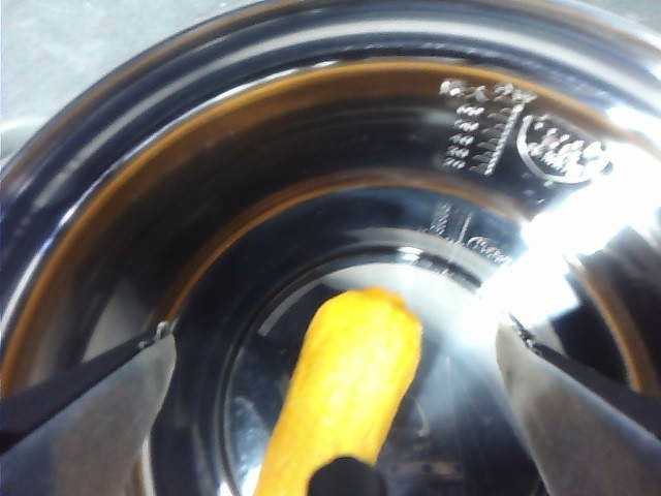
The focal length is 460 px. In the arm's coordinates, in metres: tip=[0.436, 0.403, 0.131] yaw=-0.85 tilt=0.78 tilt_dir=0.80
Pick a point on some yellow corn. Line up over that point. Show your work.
Yellow corn: at (351, 383)
Where the gripper would land: (342, 349)
Error right in the image ~ 0.003 m
Error up in the image ~ -0.010 m
Image right, in the arm's axes = (cos(yaw), sin(yaw)) = (cos(-0.85), sin(-0.85)) = (0.660, -0.751)
Image up, in the arm's axes = (-sin(yaw), cos(yaw)) = (0.751, 0.660)
Move = error right * image right + error up * image up = 0.003 * (0.660, -0.751) + (-0.010) * (0.751, 0.660) = (-0.006, -0.009) m
Goal = tip + move = (0.436, 0.403) + (-0.006, -0.009) = (0.430, 0.394) m
Distance to move = sqrt((-0.006)**2 + (-0.009)**2) = 0.011 m
Lined up before moving (within 0.02 m)? 0.011 < 0.02, so yes
